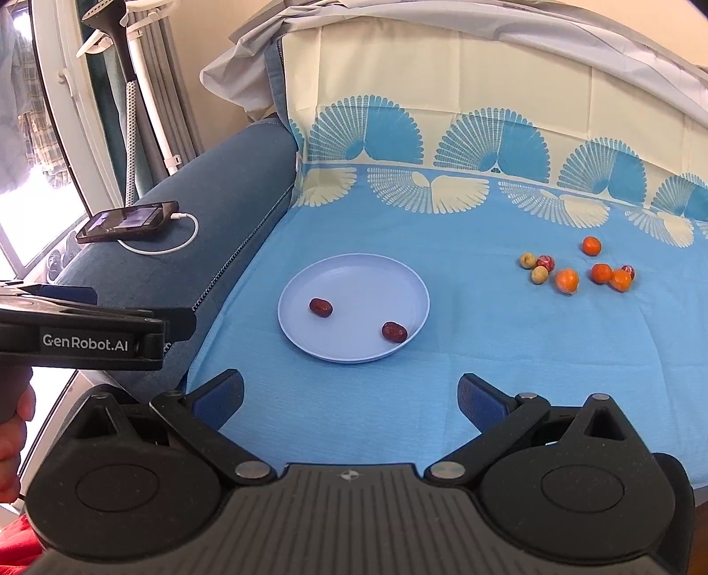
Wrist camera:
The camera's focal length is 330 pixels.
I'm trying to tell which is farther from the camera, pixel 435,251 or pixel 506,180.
pixel 506,180
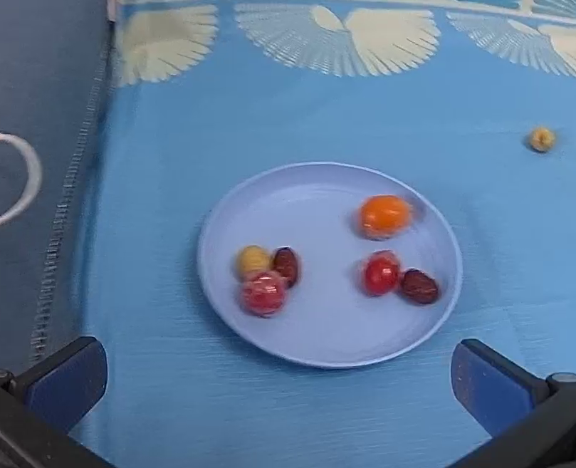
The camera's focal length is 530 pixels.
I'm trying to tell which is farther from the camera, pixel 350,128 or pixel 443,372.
pixel 350,128
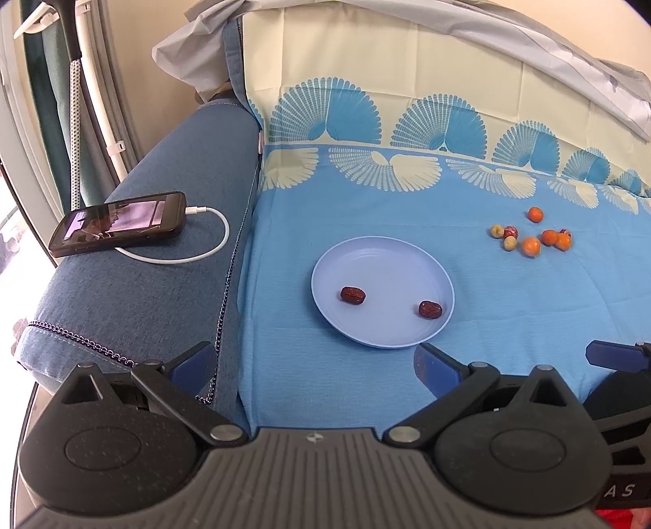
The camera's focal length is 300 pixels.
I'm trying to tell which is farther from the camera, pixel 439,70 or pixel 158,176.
pixel 439,70
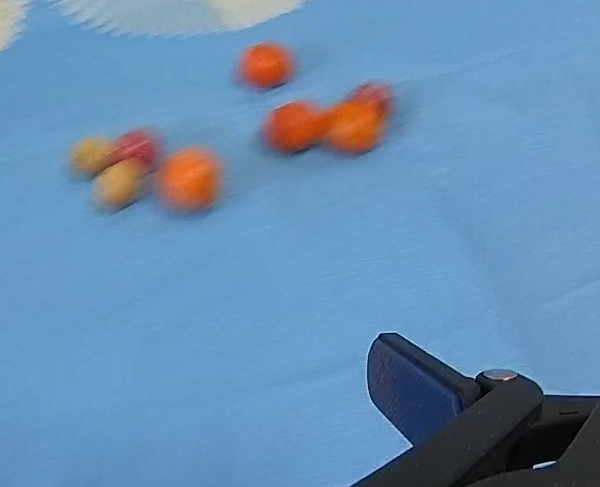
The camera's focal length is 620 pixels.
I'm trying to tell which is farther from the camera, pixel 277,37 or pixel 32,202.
pixel 277,37
